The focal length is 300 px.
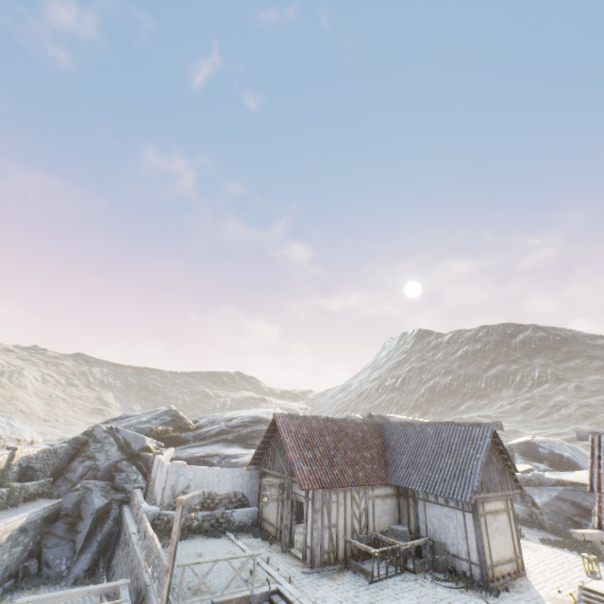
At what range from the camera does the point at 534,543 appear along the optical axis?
56.4 ft

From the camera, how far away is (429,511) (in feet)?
47.1

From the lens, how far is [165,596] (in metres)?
9.22

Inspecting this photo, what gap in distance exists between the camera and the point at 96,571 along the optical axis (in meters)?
17.4

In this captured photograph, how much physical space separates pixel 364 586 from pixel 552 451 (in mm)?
27817

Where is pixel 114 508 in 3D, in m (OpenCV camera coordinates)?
(-12.21, 13.44, 19.69)

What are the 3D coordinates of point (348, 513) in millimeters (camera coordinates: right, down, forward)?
(2162, 9805, 13977)

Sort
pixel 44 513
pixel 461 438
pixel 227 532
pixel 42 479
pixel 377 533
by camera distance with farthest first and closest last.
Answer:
pixel 42 479 > pixel 44 513 > pixel 227 532 > pixel 461 438 > pixel 377 533

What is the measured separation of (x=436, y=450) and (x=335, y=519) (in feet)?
19.8

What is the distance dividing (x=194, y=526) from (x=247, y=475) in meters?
3.52

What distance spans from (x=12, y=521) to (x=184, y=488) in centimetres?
882

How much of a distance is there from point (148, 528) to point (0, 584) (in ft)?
34.5

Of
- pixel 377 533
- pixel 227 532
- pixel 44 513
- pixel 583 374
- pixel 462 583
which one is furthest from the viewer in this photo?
pixel 583 374

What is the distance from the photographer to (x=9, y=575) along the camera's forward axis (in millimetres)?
15969

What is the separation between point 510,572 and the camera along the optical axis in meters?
12.6

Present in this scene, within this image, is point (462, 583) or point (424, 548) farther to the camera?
point (424, 548)

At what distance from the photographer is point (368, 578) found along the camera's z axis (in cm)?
1172

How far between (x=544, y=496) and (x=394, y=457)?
12.6 meters

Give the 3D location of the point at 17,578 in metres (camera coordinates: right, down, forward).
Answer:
(-15.41, 14.95, 16.36)

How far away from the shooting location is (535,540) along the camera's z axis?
17.7 meters

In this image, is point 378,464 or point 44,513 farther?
point 44,513

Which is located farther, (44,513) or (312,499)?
(44,513)

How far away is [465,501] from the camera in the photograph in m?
12.3
